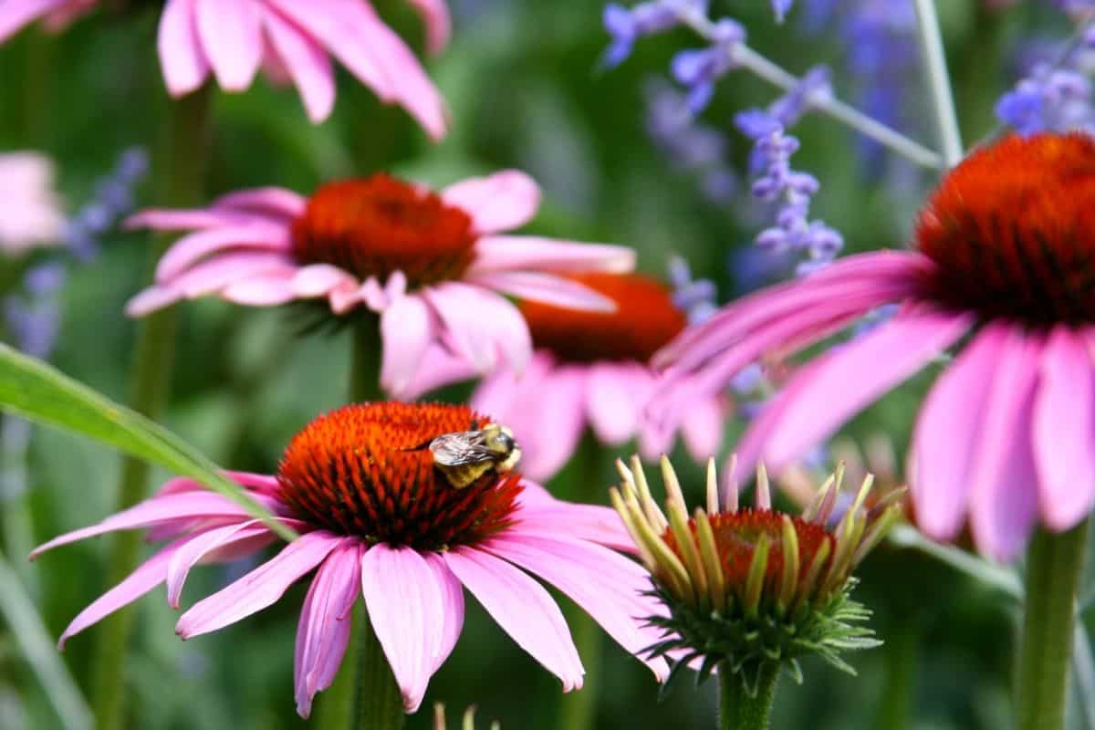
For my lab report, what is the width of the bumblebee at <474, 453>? 0.7 cm
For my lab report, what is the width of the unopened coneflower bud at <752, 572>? 3.4 cm
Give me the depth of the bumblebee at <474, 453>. 38.5 cm
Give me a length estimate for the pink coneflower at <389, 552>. 9.2 cm
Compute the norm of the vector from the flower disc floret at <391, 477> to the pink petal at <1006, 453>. 11.1 cm
